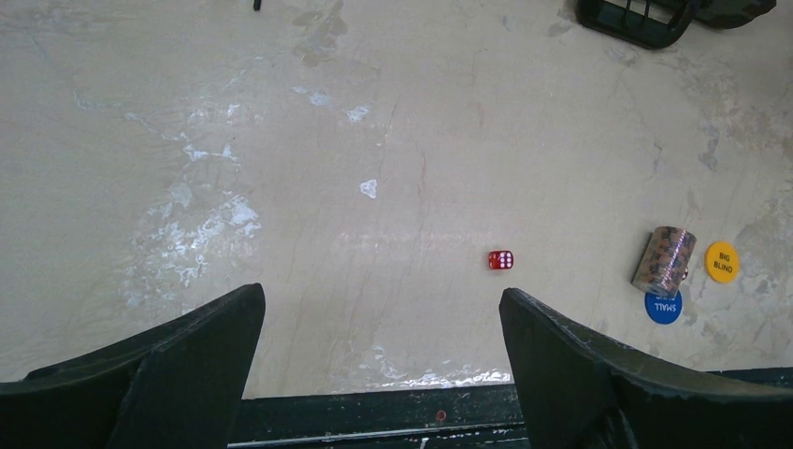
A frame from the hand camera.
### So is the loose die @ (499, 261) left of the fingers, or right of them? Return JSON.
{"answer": "right"}

